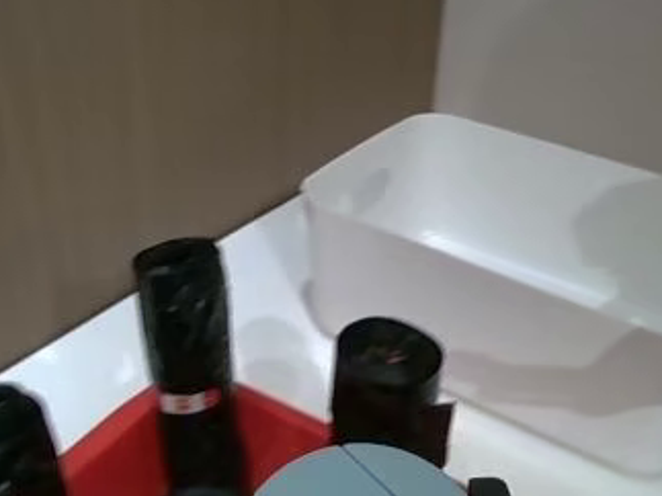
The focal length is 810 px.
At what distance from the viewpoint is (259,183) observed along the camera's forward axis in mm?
716

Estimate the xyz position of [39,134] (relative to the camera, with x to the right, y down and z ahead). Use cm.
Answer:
(-18.4, -7.2, 50.8)

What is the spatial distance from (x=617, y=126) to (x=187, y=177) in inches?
17.11

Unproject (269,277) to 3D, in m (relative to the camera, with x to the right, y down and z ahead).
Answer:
(-0.050, 0.024, 0.656)

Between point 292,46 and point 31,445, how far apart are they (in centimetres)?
45.5

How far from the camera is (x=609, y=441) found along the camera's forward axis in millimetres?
476

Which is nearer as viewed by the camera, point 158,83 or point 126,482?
point 126,482

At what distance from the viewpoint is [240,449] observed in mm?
440

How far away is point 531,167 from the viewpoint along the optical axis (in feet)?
2.04

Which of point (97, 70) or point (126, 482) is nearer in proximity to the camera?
point (126, 482)

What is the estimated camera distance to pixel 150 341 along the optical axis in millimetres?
391

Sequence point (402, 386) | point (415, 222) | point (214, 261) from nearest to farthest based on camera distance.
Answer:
1. point (402, 386)
2. point (214, 261)
3. point (415, 222)

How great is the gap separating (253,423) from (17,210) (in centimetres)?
20.9

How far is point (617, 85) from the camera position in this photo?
786 mm

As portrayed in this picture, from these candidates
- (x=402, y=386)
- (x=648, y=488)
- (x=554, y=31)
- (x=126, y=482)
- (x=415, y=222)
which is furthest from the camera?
(x=554, y=31)

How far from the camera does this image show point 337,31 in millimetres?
729

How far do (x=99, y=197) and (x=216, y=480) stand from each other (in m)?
0.24

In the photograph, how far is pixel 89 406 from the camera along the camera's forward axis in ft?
1.76

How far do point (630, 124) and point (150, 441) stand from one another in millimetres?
573

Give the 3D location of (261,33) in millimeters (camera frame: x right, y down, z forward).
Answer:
(-56, -171, 647)

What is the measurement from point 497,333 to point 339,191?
168 mm

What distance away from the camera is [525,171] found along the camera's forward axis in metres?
0.63

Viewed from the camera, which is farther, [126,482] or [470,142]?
[470,142]
